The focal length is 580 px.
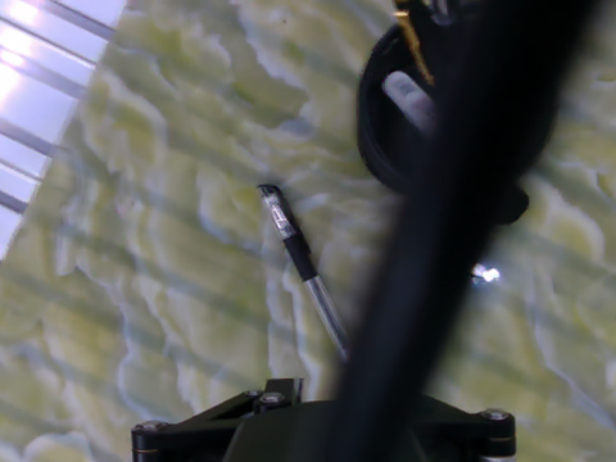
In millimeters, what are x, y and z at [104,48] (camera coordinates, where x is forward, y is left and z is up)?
(362, 124, 112)

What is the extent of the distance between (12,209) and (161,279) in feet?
0.33

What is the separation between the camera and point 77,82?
36.3cm

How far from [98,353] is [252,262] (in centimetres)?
11.2

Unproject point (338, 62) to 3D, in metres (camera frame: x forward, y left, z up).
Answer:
(0.357, -0.019, 0.103)

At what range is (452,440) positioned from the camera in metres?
0.14

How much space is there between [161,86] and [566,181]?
0.26m

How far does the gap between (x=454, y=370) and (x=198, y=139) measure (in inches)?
8.48

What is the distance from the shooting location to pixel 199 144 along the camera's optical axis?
36.2 cm

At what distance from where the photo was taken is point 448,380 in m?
0.36

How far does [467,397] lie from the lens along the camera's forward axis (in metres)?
0.36

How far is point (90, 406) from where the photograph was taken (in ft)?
1.21

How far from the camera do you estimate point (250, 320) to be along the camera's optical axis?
0.36 meters

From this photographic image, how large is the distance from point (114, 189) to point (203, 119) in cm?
7.0

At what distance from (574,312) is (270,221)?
198mm

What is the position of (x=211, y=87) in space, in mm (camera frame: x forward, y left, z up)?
(360, 59, 88)

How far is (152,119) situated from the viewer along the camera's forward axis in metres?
0.36

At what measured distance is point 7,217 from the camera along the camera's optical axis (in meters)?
0.37
